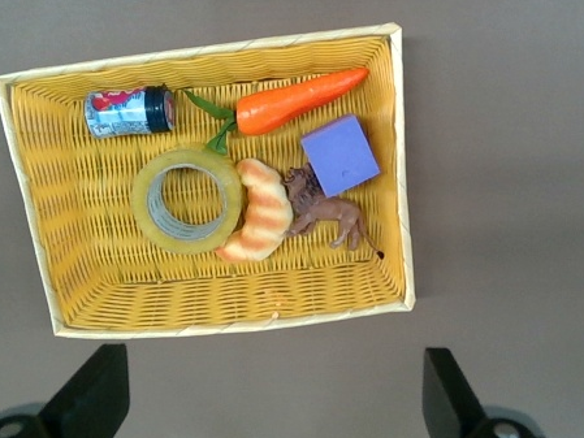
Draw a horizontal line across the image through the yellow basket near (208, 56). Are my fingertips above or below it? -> below
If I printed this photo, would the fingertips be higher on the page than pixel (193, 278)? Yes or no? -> no
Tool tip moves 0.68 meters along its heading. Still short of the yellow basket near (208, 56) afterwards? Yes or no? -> no
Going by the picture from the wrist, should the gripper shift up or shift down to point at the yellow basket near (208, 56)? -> up
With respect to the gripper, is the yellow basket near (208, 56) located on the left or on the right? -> left
